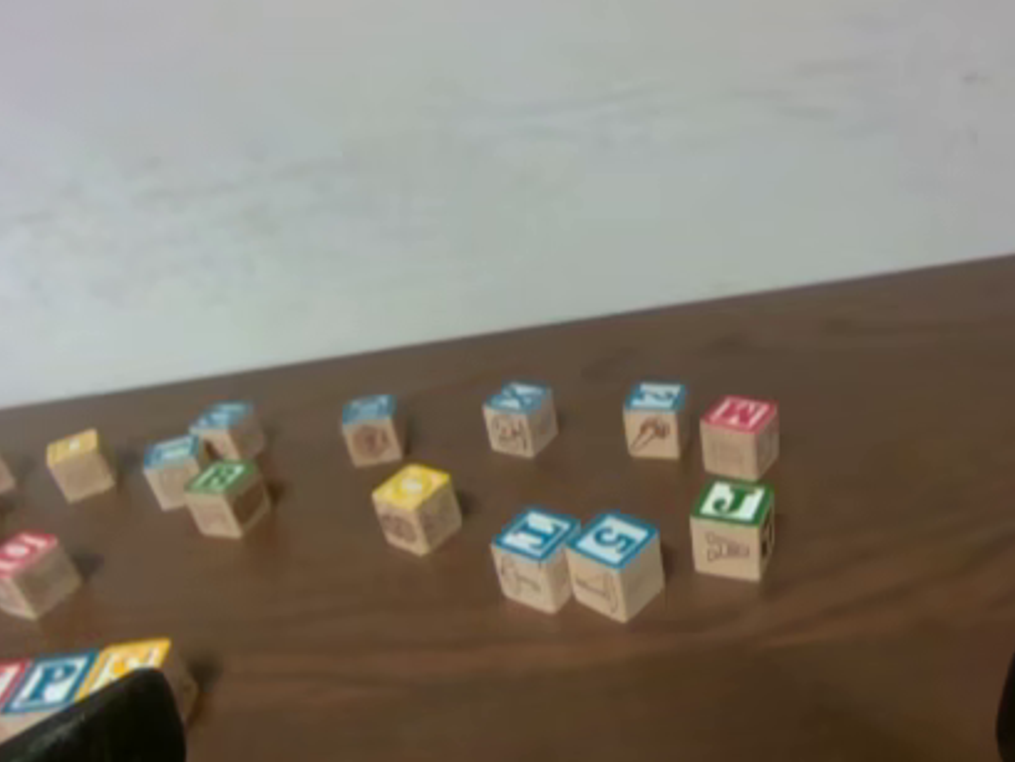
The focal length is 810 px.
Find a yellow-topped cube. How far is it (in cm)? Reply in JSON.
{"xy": [418, 505], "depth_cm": 38.4}
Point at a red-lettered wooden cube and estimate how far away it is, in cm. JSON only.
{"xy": [26, 572], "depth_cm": 39.3}
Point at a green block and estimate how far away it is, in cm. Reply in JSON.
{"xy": [733, 502], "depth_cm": 34.6}
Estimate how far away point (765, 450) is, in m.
0.40
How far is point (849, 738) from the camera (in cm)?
27.4
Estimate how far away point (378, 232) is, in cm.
58.9
